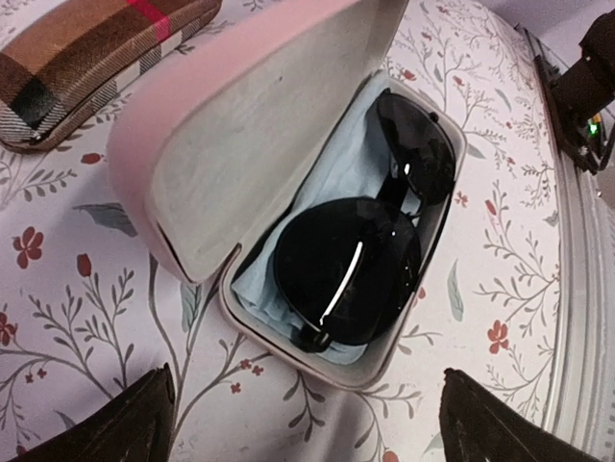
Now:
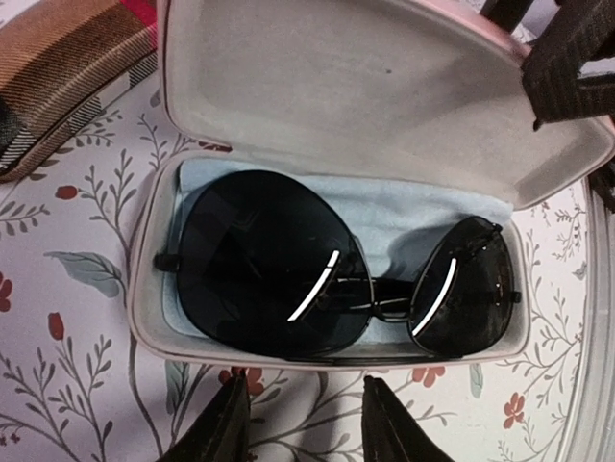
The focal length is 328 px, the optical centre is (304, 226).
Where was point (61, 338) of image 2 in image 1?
[88, 274]
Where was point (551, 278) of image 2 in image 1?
[521, 222]
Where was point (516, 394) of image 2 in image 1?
[498, 321]
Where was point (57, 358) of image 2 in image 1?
[84, 292]
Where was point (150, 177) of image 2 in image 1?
hidden
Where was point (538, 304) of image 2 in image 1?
[510, 243]
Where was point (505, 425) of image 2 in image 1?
[492, 350]
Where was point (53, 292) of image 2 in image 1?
[81, 237]
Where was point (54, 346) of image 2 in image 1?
[82, 282]
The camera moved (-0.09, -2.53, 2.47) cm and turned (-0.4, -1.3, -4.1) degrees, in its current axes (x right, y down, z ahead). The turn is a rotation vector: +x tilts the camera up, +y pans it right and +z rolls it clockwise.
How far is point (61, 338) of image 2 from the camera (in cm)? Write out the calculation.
In image 1: (88, 274)
Lens distortion: too large to triangulate
Depth ≈ 8.4 cm
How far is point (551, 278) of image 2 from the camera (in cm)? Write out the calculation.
In image 1: (521, 222)
Lens distortion: too large to triangulate
Depth ≈ 15.9 cm
